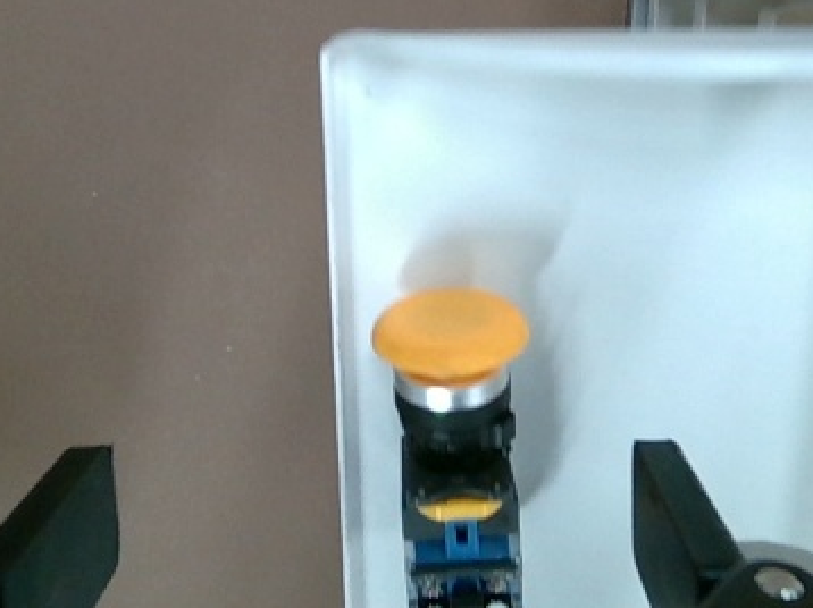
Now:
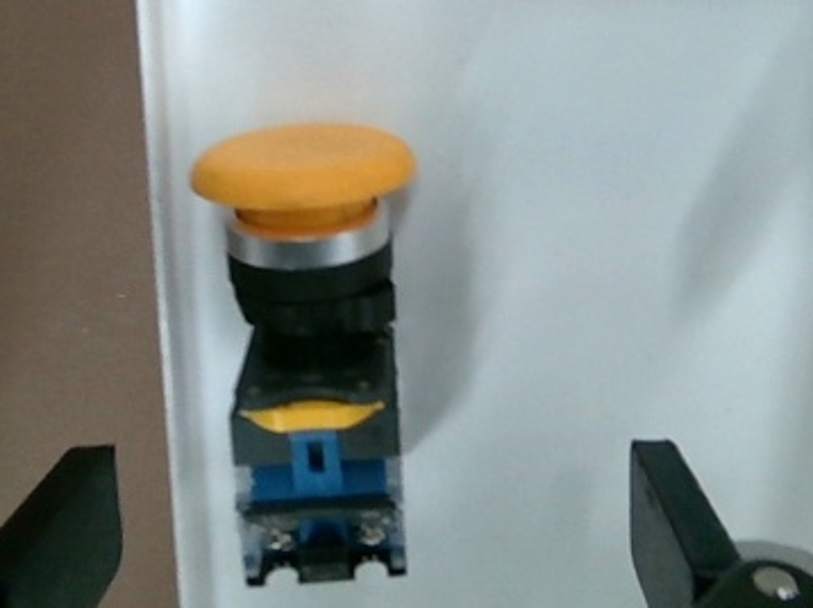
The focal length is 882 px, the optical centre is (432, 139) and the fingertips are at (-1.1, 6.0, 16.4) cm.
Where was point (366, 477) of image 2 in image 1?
[496, 547]
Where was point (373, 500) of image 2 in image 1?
[500, 562]
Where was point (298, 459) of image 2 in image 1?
[449, 536]
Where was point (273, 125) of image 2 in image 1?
[425, 291]
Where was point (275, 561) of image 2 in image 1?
[430, 604]
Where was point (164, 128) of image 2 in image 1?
[346, 294]
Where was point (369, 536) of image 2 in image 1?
[495, 586]
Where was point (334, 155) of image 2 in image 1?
[473, 329]
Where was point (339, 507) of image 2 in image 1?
[477, 567]
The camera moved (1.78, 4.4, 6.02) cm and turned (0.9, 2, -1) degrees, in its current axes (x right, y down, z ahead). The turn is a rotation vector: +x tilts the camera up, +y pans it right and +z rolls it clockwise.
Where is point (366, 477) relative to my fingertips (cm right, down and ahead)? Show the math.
In image 1: (496, 547)
Lens distortion: small
With the camera's turn undone = (496, 547) rotated by (-0.9, -2, 1) degrees = (458, 564)
Shift in x = 458 - 366 = 92 px
Pixels from centre = 458 - 432 = 26 px
Depth = (focal length * move right - pixels from centre * move ahead) / shift = (882 * 1.78 - 26 * 6.02) / 92 = (1569.96 - 156.52) / 92 = 1413.44 / 92 = 15.4 cm
Right of the camera = (x - centre x) * depth / focal length = (366 - 432) * 15.4 / 882 = -1.2 cm
Down from the camera = (y - centre y) * depth / focal length = (477 - 139) * 15.4 / 882 = 5.9 cm
From the fingertips = (right, down, depth) - fingertips = (-1.2, 5.9, 15.4) - (-1.1, 6.0, 16.4) = (-0.1, -0.1, -1.0) cm
Between the fingers? yes
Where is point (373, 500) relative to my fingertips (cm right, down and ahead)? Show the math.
In image 1: (500, 562)
Lens distortion: small
With the camera's turn undone = (500, 562) rotated by (-0.9, -2, 1) degrees = (462, 579)
Shift in x = 462 - 373 = 89 px
Pixels from centre = 462 - 432 = 30 px
Depth = (focal length * move right - pixels from centre * move ahead) / shift = (882 * 1.78 - 30 * 6.02) / 89 = (1569.96 - 180.6) / 89 = 1389.36 / 89 = 15.6 cm
Right of the camera = (x - centre x) * depth / focal length = (373 - 432) * 15.6 / 882 = -1.0 cm
Down from the camera = (y - centre y) * depth / focal length = (500 - 139) * 15.6 / 882 = 6.4 cm
From the fingertips = (right, down, depth) - fingertips = (-1.0, 6.4, 15.6) - (-1.1, 6.0, 16.4) = (0.1, 0.4, -0.8) cm
Between the fingers? yes
